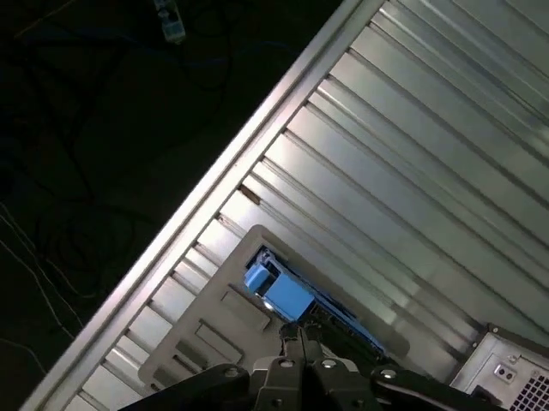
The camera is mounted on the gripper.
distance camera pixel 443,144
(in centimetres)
About 38.1 cm.
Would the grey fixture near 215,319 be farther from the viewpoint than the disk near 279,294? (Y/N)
Y.
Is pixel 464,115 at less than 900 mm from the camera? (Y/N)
Y.
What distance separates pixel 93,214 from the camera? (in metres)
About 1.177 m.
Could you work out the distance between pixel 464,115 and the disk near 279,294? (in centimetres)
About 31.7 cm.
